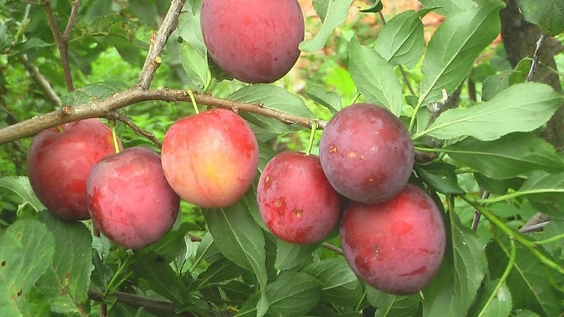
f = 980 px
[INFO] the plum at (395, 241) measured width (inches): 2
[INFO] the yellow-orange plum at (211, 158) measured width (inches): 2
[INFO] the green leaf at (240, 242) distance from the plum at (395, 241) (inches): 4
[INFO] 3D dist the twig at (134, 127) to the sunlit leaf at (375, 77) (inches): 5
